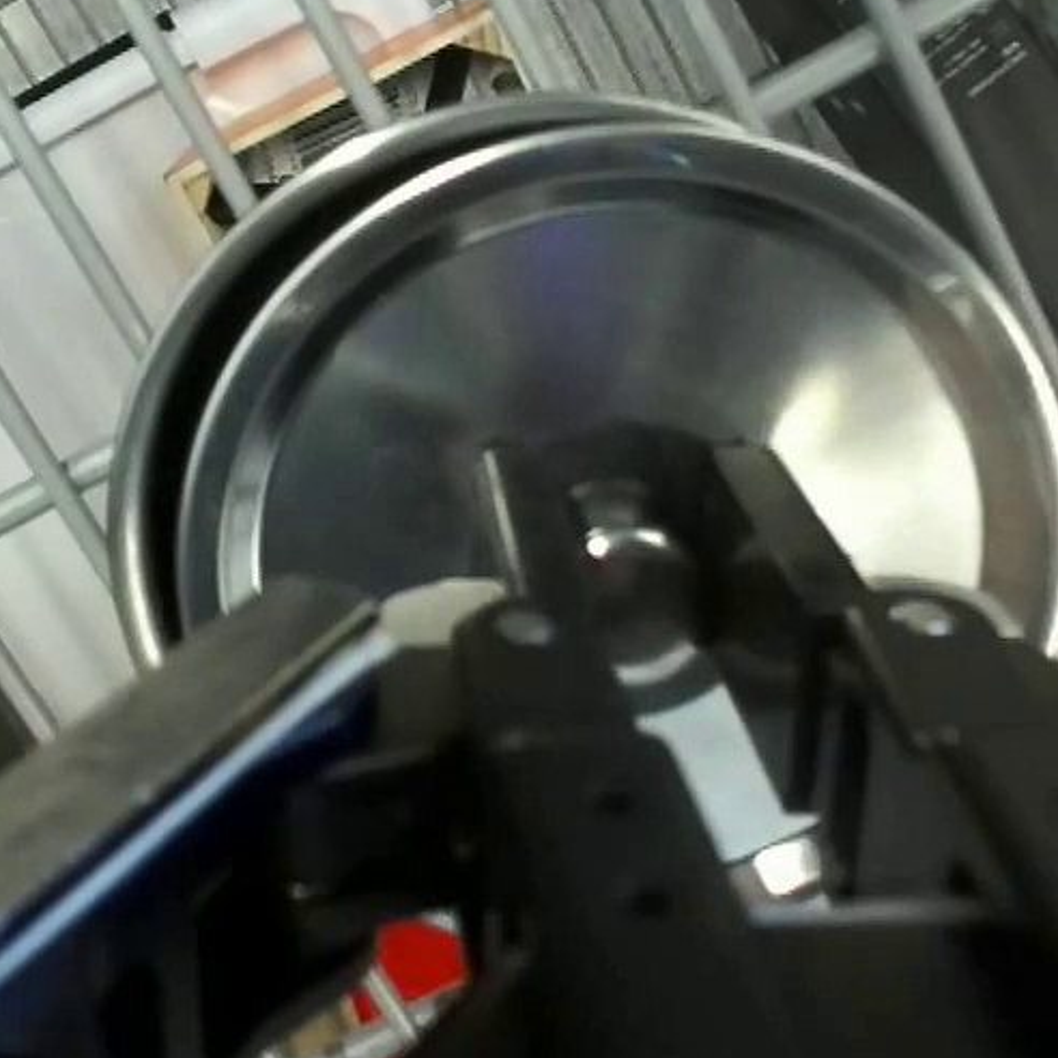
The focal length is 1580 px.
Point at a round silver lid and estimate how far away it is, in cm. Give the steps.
Location: (605, 291)
Opposite edges: (225, 370), (1050, 388)
Span in pixels = sqrt((1050 - 225)^2 + (388 - 370)^2) = 825 px
True span: about 9.1 cm
Depth = focal length * true span / span in pixels = 1580 * 9.1 / 825 = 17.4 cm
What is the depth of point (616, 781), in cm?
9.8
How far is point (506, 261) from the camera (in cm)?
17.6
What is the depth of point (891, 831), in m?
0.117
